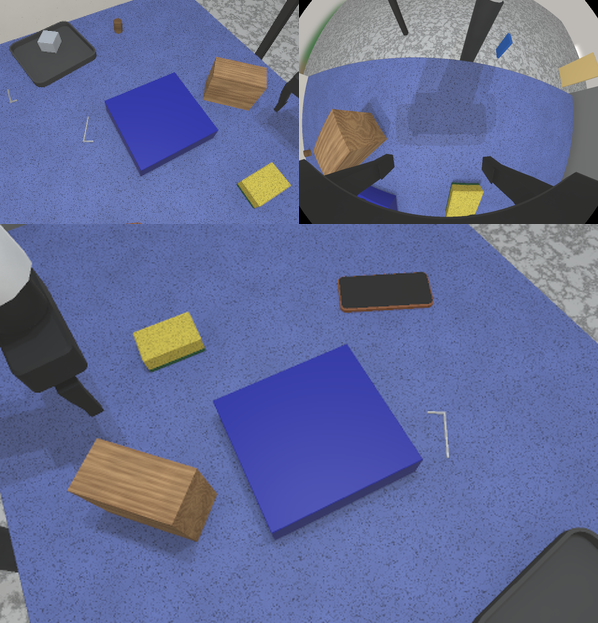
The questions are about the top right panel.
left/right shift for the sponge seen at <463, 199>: 3.9 cm to the right
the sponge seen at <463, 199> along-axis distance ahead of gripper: 4.5 cm
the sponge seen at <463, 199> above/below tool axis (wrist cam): 9.5 cm down
